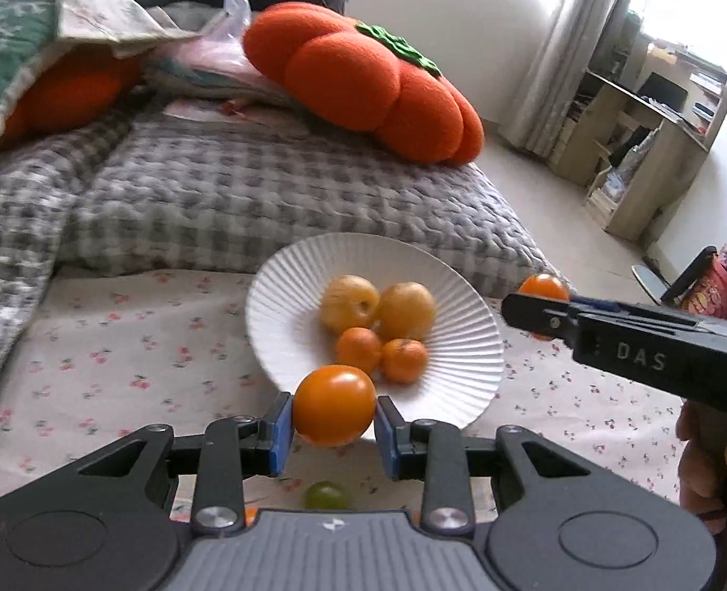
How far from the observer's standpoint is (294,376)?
0.26 meters

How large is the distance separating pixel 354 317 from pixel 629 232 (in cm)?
205.1

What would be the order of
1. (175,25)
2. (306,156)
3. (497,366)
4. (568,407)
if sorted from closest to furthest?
(497,366) < (568,407) < (306,156) < (175,25)

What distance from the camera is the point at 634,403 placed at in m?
0.39

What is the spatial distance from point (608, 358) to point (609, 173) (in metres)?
2.09

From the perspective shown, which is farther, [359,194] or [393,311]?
[359,194]

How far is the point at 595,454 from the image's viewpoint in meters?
0.32

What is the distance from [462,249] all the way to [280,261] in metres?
0.20

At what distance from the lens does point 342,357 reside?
290 millimetres

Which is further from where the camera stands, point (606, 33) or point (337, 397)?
point (606, 33)

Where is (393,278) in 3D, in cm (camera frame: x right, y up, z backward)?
(2.8, 1.6, -37.5)

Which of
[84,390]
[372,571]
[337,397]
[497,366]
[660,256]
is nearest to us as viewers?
[372,571]

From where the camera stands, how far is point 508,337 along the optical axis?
40.0cm

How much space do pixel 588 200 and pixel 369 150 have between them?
187.6cm

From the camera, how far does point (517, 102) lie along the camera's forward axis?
204.2cm

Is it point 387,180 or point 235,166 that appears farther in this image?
point 387,180

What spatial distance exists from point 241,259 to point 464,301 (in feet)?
0.69

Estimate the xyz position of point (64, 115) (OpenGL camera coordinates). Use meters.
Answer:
(-0.370, 0.236, -0.349)

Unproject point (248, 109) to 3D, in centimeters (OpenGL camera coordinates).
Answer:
(-14.8, 25.1, -46.8)

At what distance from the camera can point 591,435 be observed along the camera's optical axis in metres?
0.34

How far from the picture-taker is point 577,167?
208.8 cm

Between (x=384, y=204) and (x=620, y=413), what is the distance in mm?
359

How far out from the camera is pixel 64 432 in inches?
8.21
